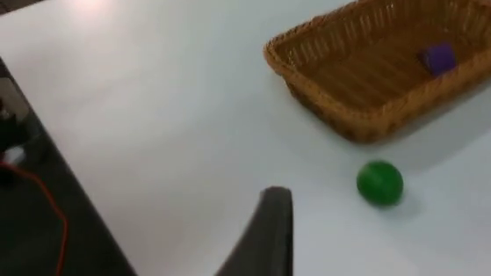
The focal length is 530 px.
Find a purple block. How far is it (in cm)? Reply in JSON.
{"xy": [437, 56], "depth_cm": 66.2}
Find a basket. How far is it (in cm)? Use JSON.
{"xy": [350, 64], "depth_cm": 70.2}
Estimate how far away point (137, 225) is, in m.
0.525
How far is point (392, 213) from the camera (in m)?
0.519
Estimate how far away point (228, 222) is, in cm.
52.1
